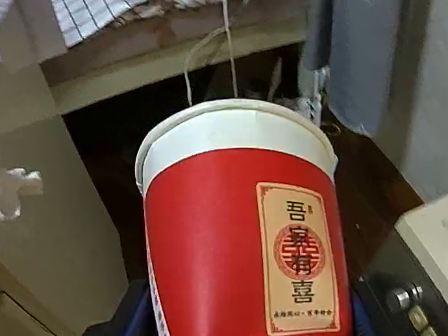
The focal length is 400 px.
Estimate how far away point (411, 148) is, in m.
0.926
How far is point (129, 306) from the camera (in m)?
0.099
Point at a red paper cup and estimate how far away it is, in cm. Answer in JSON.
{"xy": [243, 258], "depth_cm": 9.1}
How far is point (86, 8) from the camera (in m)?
0.841
